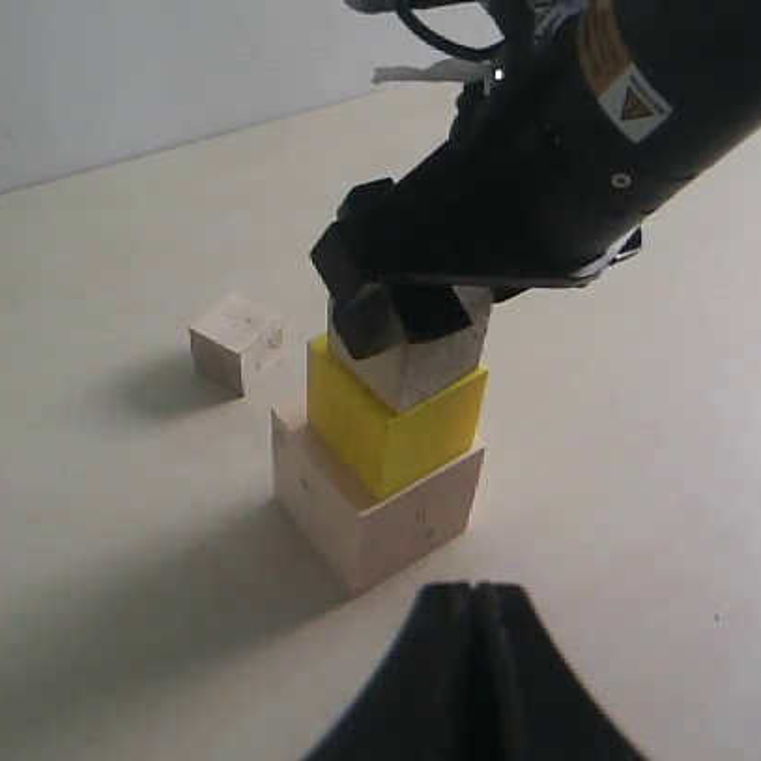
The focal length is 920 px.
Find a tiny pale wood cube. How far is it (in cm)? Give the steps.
Position in the image: (236, 337)
Edge pixels: (196, 321), (271, 363)
Size in pixels = sqrt((271 - 196)**2 + (363 - 321)**2) = 86 px
True size ~ 5.1 cm
Depth = focal length * true size / size in pixels = 920 * 5.1 / 86 = 54.6 cm
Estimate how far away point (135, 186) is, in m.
0.691
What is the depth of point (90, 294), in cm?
61.1
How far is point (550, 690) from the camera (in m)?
0.088
